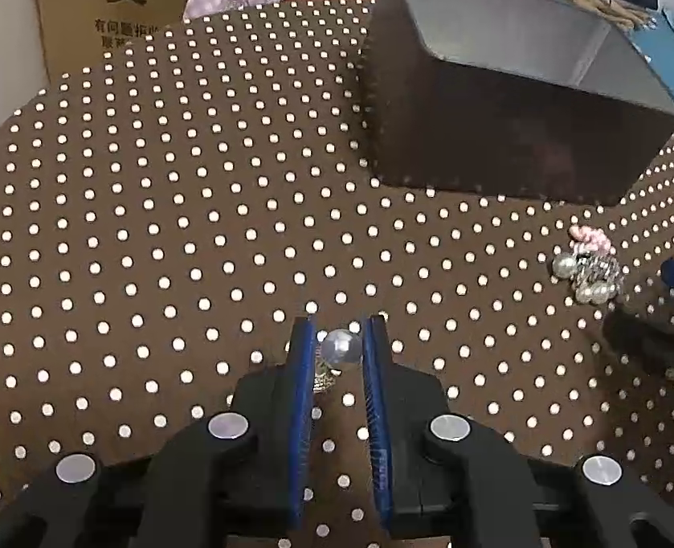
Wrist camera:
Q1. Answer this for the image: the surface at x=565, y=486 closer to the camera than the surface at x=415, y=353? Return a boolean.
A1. True

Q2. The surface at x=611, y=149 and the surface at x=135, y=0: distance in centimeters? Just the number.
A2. 90.9

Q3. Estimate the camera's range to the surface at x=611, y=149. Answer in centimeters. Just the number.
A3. 20.1

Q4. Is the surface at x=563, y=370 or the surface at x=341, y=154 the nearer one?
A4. surface at x=563, y=370

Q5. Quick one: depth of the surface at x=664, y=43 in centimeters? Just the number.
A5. 118.7

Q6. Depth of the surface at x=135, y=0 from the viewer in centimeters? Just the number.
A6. 78.9

